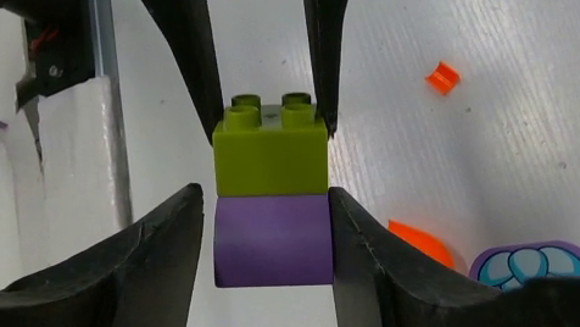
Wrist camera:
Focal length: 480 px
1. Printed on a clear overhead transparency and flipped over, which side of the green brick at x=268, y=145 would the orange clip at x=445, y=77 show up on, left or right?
Left.
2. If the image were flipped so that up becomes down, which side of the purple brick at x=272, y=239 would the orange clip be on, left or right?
Right.
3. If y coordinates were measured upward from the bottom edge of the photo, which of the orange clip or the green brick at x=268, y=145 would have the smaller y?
The green brick.
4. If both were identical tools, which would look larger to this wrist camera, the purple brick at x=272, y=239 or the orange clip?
The purple brick.
